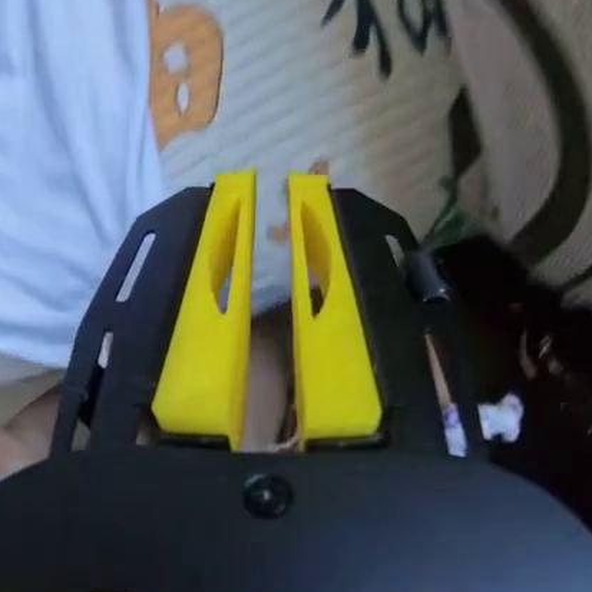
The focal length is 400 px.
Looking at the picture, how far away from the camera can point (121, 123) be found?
0.732 feet

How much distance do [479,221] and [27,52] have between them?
0.333 meters

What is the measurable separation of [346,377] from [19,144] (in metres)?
0.275

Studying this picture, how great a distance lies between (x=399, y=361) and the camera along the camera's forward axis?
0.242 ft

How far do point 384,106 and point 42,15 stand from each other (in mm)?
237

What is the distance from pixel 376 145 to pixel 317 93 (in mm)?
48

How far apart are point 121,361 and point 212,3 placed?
22.4 centimetres

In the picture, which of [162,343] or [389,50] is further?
[389,50]

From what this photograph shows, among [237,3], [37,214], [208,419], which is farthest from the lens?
[37,214]

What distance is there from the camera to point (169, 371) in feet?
0.234

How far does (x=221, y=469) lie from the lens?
2.17 inches

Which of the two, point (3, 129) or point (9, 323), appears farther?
point (9, 323)

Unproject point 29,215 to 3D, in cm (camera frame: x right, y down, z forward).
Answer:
(-18.8, -4.7, 24.5)

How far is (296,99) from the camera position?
22.0 centimetres

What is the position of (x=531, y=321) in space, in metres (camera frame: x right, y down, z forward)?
(0.173, 0.027, 0.279)

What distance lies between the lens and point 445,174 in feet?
0.796

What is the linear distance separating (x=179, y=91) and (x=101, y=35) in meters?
0.066

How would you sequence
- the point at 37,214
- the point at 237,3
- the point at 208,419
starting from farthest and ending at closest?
the point at 37,214 > the point at 237,3 > the point at 208,419

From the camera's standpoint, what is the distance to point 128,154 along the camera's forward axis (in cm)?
23.1

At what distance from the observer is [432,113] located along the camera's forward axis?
225 mm

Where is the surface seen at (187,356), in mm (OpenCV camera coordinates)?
(-20, 11, 74)

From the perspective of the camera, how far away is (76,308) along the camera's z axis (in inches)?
10.87
